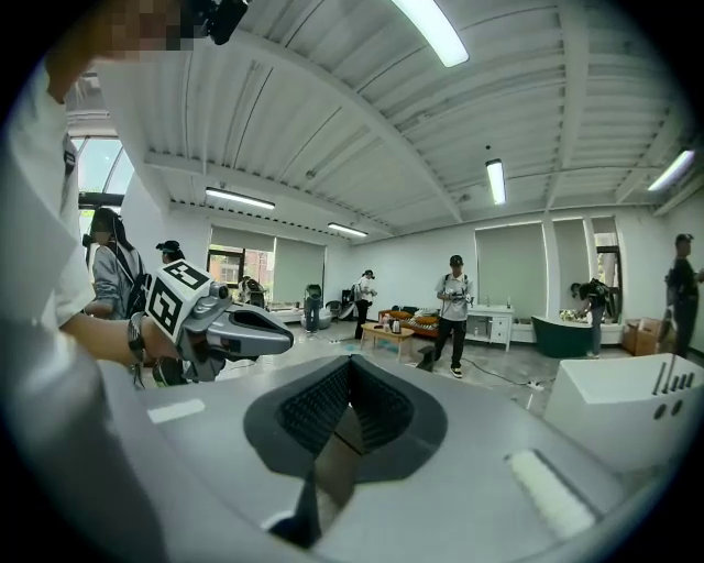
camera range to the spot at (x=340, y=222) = 4.4 m
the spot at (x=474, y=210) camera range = 3.1 m
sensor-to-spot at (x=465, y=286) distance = 1.9 m
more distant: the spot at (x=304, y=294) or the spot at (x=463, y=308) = The spot at (x=304, y=294)
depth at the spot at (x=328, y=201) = 3.2 m
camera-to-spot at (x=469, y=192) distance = 2.0 m
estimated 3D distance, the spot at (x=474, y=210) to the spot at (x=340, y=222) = 3.3 m
